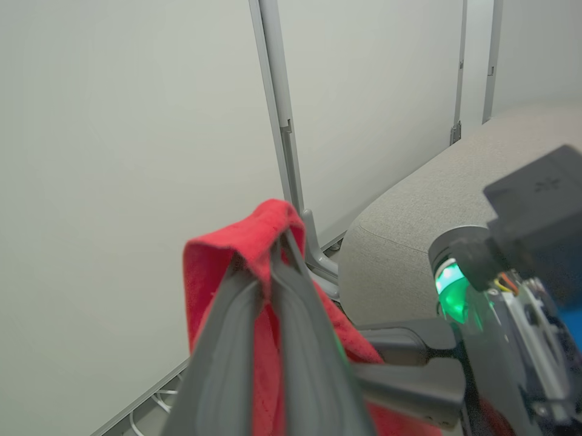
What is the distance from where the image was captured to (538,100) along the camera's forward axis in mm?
1261

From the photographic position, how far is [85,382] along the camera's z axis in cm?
51.3

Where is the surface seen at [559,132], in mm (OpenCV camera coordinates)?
(649, -206, 724)

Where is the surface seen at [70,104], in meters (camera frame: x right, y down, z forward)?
(-0.321, -0.166, 0.401)

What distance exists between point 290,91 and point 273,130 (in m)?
0.106

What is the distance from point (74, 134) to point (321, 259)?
69.1 centimetres

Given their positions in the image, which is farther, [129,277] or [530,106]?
[530,106]

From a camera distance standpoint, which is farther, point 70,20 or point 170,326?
point 170,326

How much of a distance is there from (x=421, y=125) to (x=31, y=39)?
4.121 ft

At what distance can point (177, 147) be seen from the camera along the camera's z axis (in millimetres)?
533

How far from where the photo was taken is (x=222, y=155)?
0.604 metres

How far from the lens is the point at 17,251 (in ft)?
1.307

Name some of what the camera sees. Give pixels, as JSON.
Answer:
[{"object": "clothing", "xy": [225, 254]}]

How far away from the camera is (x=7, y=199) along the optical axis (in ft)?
1.234

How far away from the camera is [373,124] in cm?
98.1

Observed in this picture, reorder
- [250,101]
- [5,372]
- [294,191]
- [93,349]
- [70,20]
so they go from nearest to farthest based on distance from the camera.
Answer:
[70,20] < [5,372] < [93,349] < [250,101] < [294,191]

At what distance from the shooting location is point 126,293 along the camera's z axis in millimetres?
530

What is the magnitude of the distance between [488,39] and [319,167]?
111.5 centimetres
